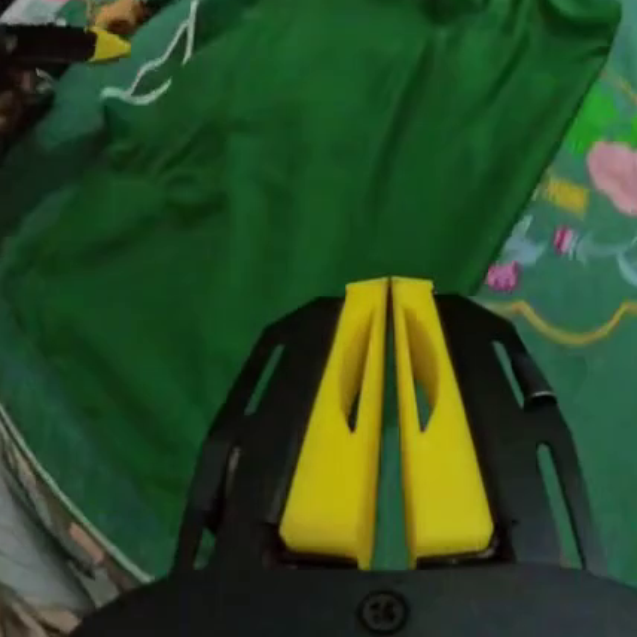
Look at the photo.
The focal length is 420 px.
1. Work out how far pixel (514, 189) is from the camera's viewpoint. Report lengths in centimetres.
approx. 30.7 cm
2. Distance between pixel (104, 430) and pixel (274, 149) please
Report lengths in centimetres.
approx. 30.1 cm
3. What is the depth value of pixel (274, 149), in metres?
approx. 0.368 m
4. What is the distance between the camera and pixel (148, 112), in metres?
approx. 0.456 m
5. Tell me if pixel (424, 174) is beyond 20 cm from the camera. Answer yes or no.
yes
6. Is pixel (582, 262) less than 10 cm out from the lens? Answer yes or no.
no
